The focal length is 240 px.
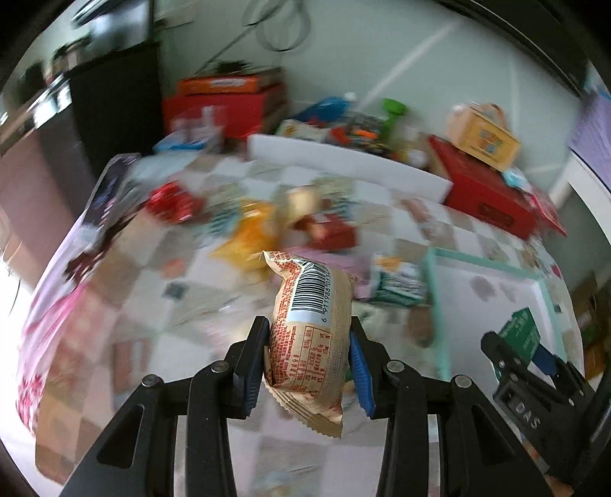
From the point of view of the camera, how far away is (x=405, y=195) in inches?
15.19

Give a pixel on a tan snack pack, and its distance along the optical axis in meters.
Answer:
(311,337), 0.094 meters

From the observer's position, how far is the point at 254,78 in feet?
1.329

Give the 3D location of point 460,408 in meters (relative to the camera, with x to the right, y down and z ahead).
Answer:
(0.049, 0.046, 0.051)

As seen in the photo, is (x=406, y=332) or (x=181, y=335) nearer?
(x=181, y=335)

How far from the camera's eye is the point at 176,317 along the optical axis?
21.3 centimetres

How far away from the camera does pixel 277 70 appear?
0.482 metres

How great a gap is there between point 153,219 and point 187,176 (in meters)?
0.116

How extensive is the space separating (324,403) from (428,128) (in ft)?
2.500

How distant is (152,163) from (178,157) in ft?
0.198

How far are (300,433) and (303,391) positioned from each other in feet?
0.401

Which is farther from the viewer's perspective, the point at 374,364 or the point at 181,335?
the point at 181,335

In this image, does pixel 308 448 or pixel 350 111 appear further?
pixel 350 111

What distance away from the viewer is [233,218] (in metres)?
0.303

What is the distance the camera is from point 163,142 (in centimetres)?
43.6

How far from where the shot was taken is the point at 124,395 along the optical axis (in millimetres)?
151

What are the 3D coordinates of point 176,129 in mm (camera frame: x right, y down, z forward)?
(-292, -304, 417)

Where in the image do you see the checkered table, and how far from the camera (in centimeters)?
[138, 290], 22.0 centimeters

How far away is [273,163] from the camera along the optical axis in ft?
1.290
